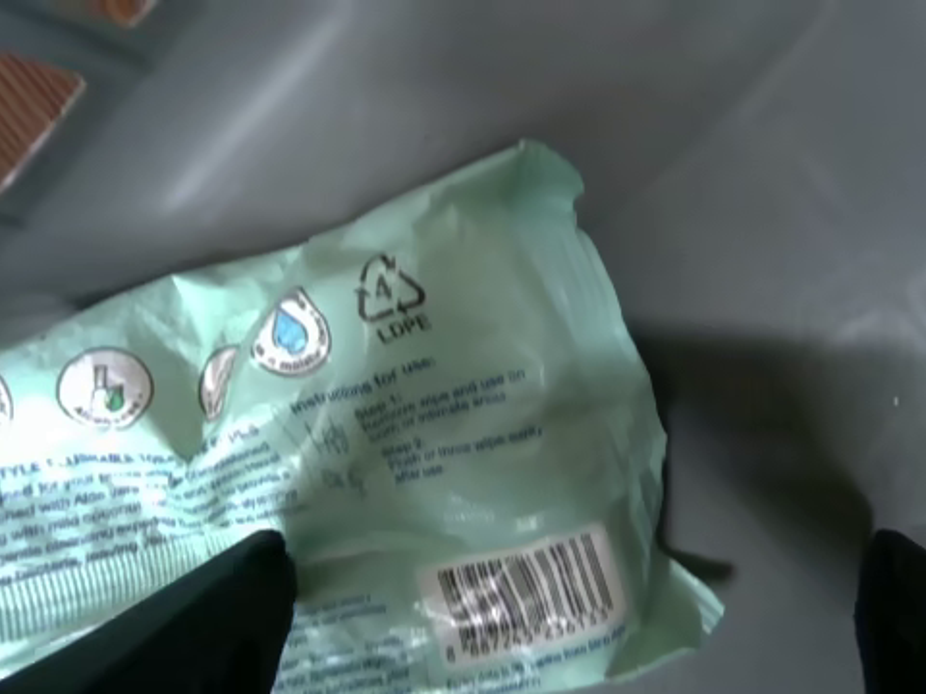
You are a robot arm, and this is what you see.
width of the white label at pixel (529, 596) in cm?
The white label at pixel (529, 596) has a width of 1.4 cm.
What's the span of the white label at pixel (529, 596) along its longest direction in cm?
In real life, the white label at pixel (529, 596) is about 2.7 cm long.
